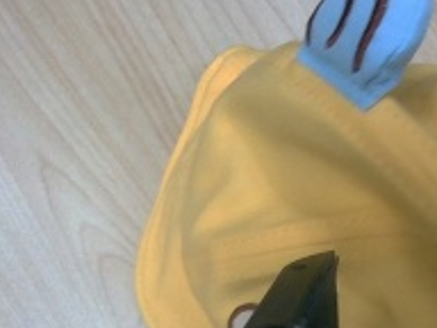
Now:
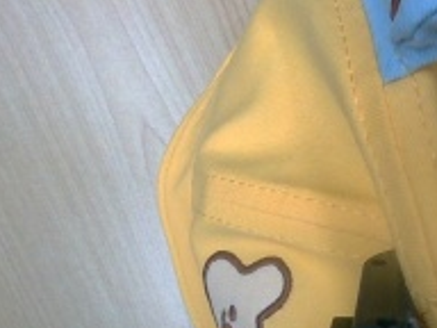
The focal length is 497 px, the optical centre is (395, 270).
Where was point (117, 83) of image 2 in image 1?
[7, 122]
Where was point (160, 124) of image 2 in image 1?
[63, 158]
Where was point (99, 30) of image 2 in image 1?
out of view
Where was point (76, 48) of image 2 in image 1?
out of view
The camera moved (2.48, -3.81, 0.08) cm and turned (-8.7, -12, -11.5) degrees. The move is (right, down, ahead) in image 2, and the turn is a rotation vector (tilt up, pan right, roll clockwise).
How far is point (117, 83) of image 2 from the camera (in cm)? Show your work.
Match in image 1: (7, 122)
Lens distortion: too large to triangulate
Depth by eye: about 22.0 cm
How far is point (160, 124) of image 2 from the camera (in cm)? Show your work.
Match in image 1: (63, 158)
Lens distortion: small
Without the rotation = (63, 158) rotated by (8.7, 12, 11.5) degrees = (217, 40)
Disparity in y = 40 - 124 = -84 px
Pixels from centre = 40 - 270 = -230 px
Depth = (focal length * move down - pixels from centre * move ahead) / disparity = (497 * (-3.81) - (-230) * 0.08) / (-84) = (-1893.57 - (-18.4)) / (-84) = -1875.17 / (-84) = 22.3 cm
